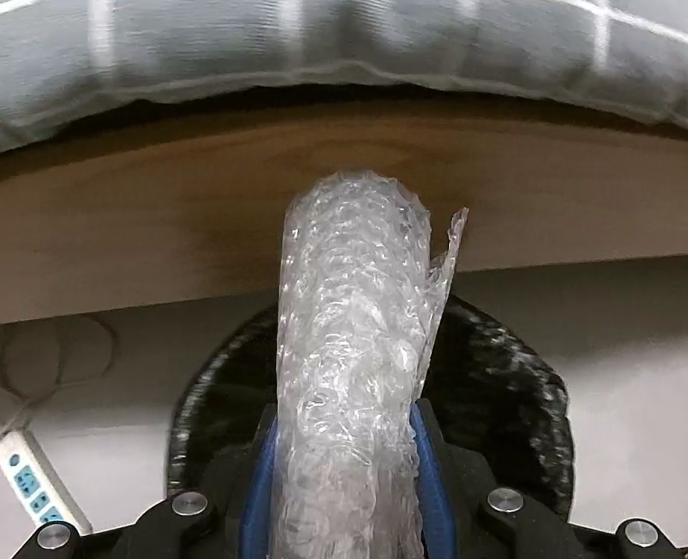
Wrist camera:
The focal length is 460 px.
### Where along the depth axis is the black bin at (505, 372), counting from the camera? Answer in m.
0.309 m

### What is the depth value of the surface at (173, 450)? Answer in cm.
26.5 cm

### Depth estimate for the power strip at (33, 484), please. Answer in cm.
43.4 cm

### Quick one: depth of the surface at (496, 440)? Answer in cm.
34.1 cm

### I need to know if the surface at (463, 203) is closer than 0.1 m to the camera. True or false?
false

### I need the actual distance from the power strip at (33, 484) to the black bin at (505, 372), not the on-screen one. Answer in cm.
55.4 cm

